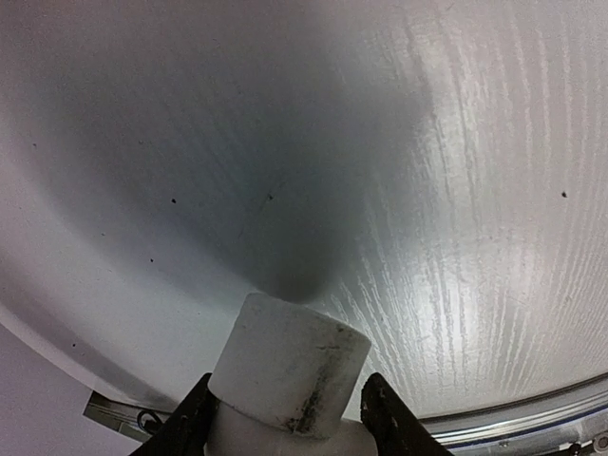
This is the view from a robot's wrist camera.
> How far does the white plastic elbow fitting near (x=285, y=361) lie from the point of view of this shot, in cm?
6.6
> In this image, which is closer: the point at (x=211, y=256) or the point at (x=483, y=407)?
point at (x=211, y=256)
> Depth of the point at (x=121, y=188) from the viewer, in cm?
8.0
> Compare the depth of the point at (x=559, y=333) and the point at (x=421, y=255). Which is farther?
point at (x=559, y=333)
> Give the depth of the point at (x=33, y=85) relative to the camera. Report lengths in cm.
6.0
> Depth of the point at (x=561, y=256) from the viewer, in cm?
7.4
